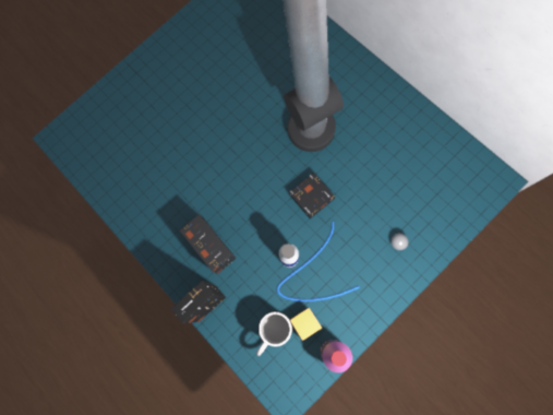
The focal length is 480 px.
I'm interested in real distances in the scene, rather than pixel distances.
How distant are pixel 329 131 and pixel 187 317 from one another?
573 mm

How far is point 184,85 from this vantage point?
1.303m

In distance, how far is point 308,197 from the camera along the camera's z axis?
1.193m

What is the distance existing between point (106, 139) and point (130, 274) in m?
0.877

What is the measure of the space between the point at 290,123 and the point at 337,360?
580mm

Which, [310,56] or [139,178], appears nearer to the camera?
[310,56]

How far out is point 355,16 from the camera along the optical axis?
123.2 cm

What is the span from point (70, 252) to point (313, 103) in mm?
1457

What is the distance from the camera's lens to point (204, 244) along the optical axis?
1.119 m

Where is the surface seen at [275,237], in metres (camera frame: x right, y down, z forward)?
(-0.003, 0.074, 1.202)

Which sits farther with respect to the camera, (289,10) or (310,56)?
(310,56)

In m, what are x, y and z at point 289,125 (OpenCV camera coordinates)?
(0.033, -0.211, 1.227)

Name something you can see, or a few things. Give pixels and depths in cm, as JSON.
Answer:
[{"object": "bottle", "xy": [336, 355], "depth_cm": 99.5}, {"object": "box", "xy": [197, 303], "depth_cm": 99.7}, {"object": "cube", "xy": [305, 323], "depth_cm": 110.5}]

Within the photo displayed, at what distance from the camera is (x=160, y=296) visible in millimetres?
1980

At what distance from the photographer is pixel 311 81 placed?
955 millimetres

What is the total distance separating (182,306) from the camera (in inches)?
39.25

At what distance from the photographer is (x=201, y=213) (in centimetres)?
122.3
